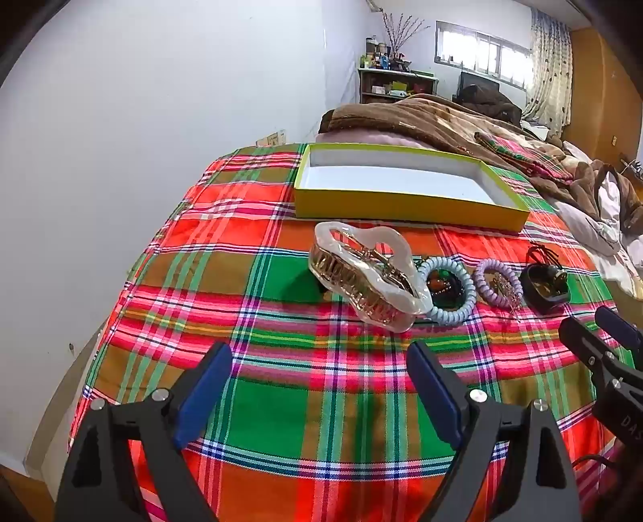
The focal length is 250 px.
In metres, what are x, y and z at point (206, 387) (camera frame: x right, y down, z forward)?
(-0.043, 0.043, 0.082)

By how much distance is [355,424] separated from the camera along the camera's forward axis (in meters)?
0.12

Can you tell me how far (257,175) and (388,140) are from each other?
0.34 meters

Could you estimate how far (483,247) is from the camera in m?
0.21

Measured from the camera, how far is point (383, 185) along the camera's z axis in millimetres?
291

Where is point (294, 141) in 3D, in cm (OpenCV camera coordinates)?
(-14.3, -83.4, 136.4)

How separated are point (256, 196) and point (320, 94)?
1612 millimetres

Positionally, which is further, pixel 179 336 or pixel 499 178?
pixel 499 178

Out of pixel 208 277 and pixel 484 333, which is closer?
pixel 484 333

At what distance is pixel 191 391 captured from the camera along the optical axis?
7.2 centimetres

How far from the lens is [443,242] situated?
215mm

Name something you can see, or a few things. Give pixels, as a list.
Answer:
- lilac coil tie (498, 284)
- hair tie (545, 284)
- light blue coil tie (452, 291)
- yellow-green open box (402, 187)

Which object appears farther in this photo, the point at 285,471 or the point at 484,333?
the point at 484,333

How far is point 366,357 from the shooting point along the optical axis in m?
0.15

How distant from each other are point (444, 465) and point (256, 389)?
0.390ft

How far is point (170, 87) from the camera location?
56.1cm

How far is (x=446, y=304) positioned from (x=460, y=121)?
97.4cm

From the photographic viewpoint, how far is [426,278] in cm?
16.5
